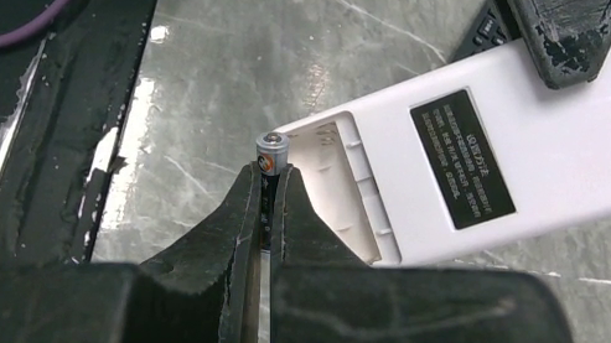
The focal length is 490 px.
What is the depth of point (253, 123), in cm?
34.1
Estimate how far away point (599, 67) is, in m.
0.124
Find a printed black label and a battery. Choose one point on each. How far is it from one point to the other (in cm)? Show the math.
Printed black label: at (449, 128), depth ≈ 14.0 cm
Battery: at (273, 146), depth ≈ 14.6 cm
Difference in the image plane ≈ 5.1 cm
Depth difference = 14.6 − 14.0 = 0.6 cm
Straight-line distance = √(difference in the image plane² + depth difference²) = √(5.1² + 0.6²) = 5.1 cm
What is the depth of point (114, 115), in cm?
32.4
